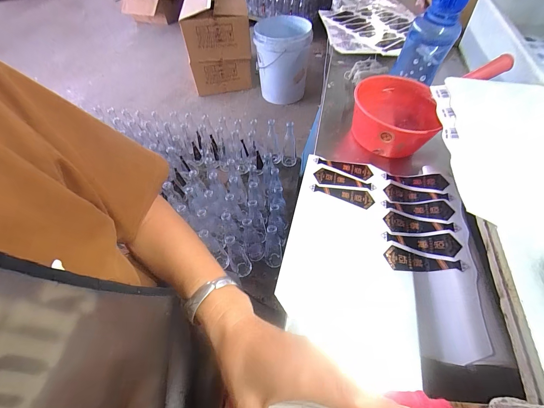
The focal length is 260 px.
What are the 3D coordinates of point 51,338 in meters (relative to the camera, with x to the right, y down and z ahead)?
(-0.128, 0.079, 0.151)

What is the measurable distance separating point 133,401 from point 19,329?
0.10 m

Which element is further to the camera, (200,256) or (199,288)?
(200,256)

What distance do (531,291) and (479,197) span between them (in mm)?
115

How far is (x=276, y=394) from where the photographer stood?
0.19 metres

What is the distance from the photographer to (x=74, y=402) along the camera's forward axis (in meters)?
0.15

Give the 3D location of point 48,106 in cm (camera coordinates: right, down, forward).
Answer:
(-16.6, -7.3, 19.2)

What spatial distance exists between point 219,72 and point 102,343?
72.84 inches

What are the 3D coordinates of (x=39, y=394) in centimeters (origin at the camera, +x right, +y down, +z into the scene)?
(-12.6, 10.3, 13.9)

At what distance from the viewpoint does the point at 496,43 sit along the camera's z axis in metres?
0.61

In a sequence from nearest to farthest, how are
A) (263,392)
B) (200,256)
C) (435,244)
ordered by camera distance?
(263,392) < (200,256) < (435,244)

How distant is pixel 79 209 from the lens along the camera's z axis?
0.18m

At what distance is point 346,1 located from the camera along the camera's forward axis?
108.0cm

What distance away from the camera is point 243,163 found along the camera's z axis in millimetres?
1176

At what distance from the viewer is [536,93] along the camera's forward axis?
1.469 feet

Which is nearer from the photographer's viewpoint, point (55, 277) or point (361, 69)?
point (55, 277)

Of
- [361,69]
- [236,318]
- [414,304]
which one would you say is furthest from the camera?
[361,69]

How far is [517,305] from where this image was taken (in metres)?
0.23

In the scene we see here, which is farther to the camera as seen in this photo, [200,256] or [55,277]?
[200,256]

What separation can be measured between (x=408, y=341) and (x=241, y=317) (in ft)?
0.73

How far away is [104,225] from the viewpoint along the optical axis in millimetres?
198

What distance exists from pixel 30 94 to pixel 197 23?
1618mm

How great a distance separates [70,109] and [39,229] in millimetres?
104
